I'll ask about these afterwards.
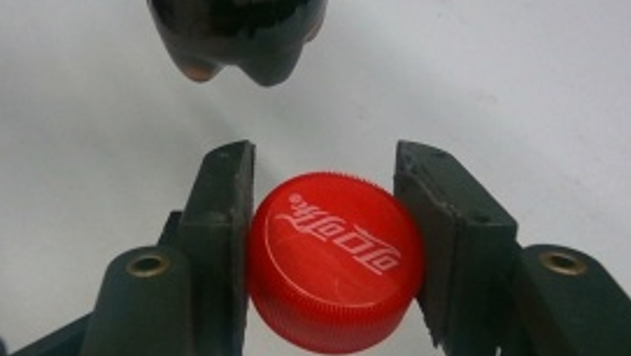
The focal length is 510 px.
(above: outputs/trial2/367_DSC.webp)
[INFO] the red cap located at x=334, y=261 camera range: 82 millimetres.
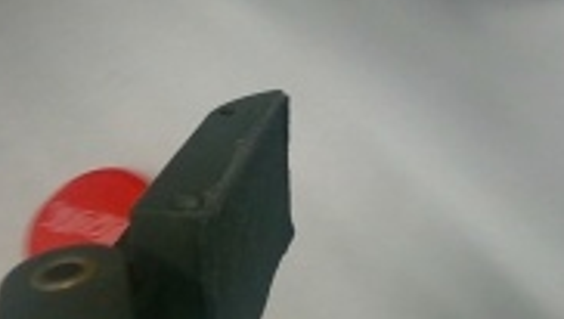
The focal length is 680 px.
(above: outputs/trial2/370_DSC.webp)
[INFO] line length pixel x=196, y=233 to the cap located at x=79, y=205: 103 millimetres.
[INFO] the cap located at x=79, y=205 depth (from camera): 167 millimetres.
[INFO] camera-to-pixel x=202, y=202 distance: 74 millimetres.
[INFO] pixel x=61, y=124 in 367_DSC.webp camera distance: 248 millimetres.
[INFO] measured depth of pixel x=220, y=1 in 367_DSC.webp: 140 millimetres.
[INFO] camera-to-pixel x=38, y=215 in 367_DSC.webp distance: 219 millimetres.
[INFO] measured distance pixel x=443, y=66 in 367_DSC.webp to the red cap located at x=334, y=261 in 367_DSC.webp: 214 millimetres.
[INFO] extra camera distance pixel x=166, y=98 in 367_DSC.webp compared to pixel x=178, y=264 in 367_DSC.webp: 190 millimetres.
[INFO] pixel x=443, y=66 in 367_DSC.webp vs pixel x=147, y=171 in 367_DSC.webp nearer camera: Pixel x=147, y=171 in 367_DSC.webp.
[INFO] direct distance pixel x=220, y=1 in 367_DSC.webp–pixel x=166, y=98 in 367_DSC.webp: 129 millimetres.
